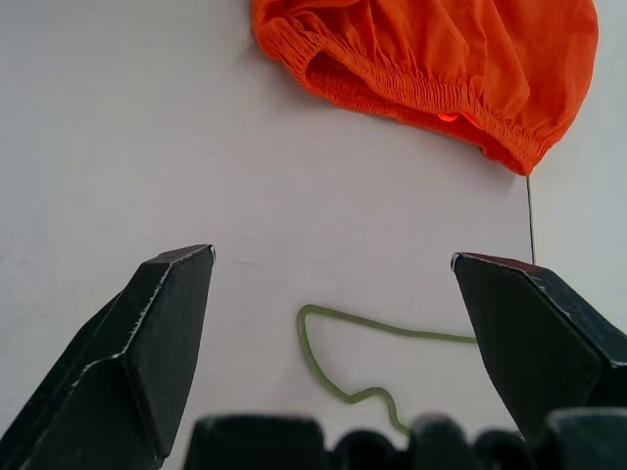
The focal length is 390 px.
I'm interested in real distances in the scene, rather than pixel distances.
distance from pixel (x=228, y=211) to pixel (x=56, y=247): 7.3cm
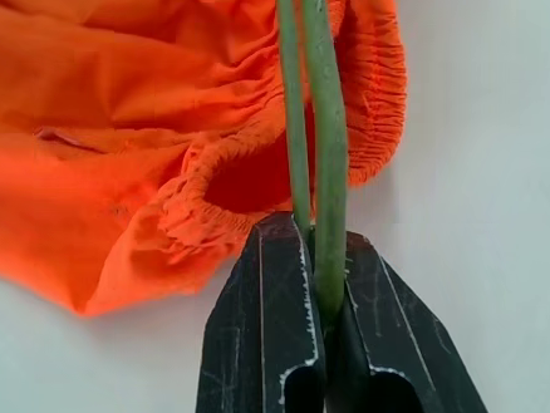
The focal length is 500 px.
distance from pixel (x=87, y=247) to pixel (x=388, y=333): 10.1cm
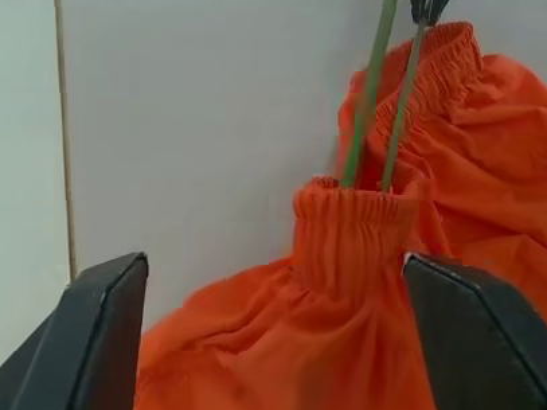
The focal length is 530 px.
distance from pixel (x=94, y=370) to pixel (x=464, y=121): 24.1cm
